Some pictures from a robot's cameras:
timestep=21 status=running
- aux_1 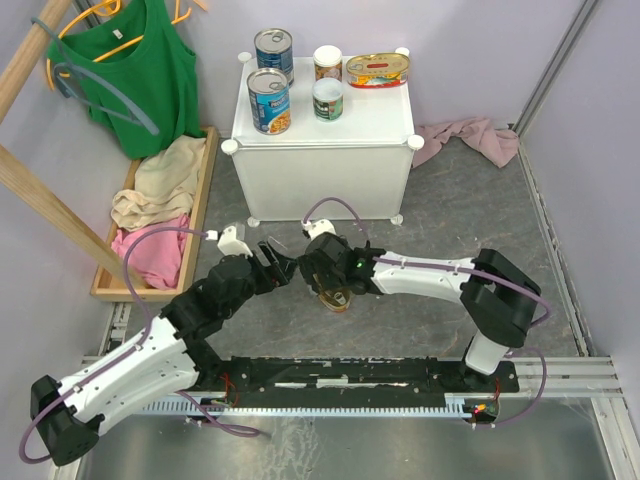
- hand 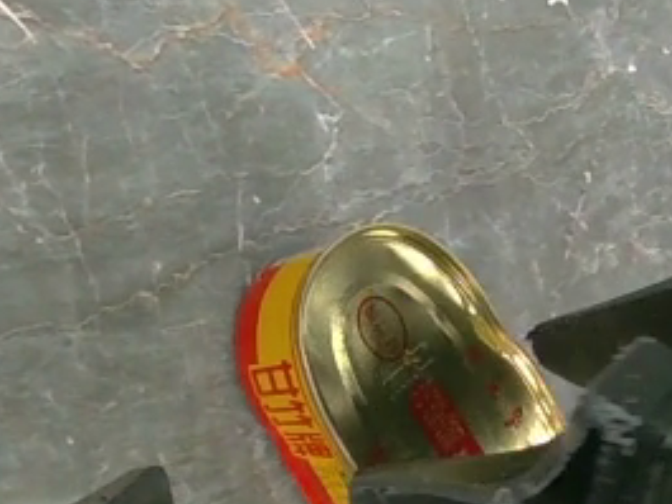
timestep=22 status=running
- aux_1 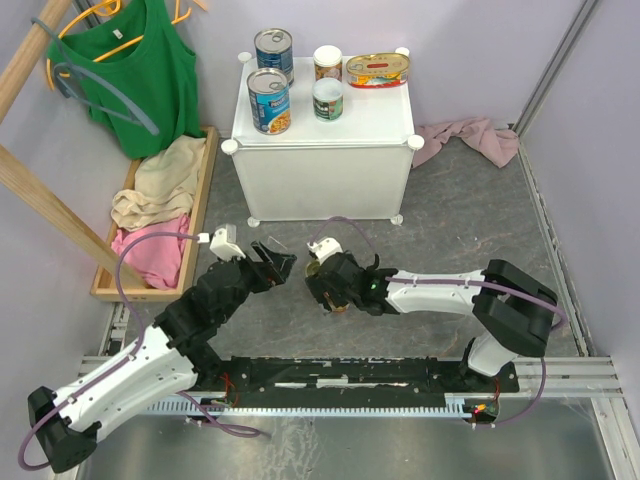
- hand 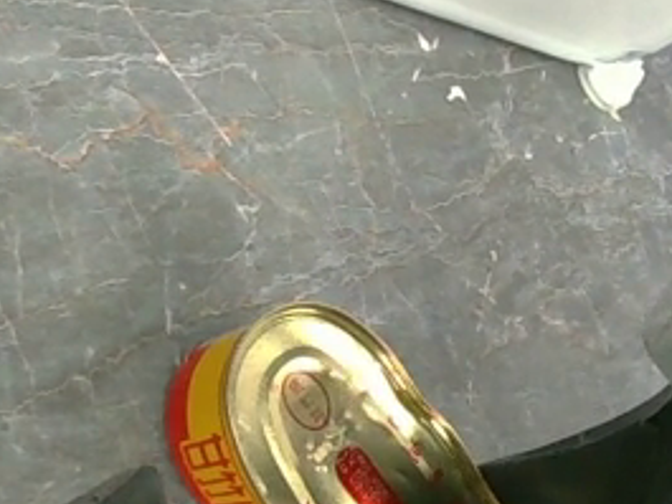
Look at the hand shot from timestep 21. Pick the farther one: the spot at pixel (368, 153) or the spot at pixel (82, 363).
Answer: spot at pixel (368, 153)
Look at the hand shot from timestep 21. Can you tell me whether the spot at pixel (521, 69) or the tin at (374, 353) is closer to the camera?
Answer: tin at (374, 353)
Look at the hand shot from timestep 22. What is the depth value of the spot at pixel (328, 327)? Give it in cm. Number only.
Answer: 30.4
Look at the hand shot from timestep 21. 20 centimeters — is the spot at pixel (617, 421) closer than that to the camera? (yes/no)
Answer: Yes.
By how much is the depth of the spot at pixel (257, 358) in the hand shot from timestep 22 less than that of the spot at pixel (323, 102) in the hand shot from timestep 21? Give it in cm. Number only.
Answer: 4.4
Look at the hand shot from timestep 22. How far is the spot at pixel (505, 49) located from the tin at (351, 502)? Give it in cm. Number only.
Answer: 25.1
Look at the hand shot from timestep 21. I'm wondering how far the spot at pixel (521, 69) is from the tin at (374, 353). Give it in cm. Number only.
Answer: 15.8
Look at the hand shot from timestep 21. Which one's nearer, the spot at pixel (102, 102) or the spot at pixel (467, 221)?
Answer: spot at pixel (102, 102)
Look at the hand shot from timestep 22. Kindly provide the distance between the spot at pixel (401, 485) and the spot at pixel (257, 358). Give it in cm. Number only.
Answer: 6.3
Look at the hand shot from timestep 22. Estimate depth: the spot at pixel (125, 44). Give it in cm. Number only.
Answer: 34.5
